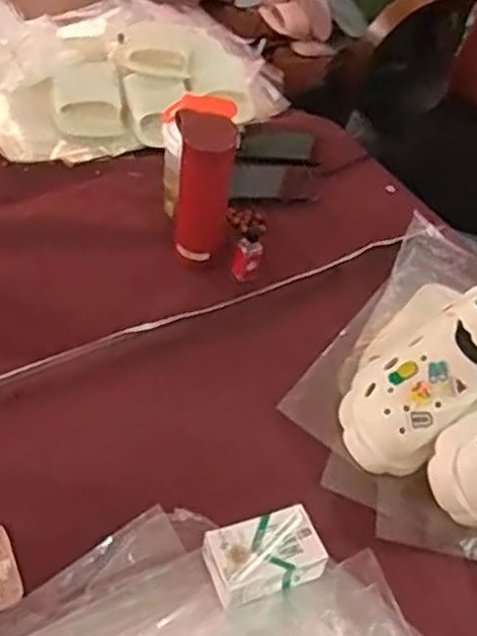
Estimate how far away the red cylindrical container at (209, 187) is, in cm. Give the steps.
Edge pixels: (206, 113), (202, 262)
Physical size ≈ 19.4 cm
Size in pixels = √((206 − 202)² + (262 − 113)²) = 149 px
Focal length ≈ 710 px
Distance from the camera = focal length × physical size ÷ size in pixels = 710 × 19.4 ÷ 149 = 92.4 cm
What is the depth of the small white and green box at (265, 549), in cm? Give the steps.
Edge pixels: (209, 575), (318, 535)
Physical size ≈ 11.7 cm
Size in pixels = √((318 − 209)² + (575 − 535)²) = 116 px
Distance from the camera = focal length × physical size ÷ size in pixels = 710 × 11.7 ÷ 116 = 71.6 cm
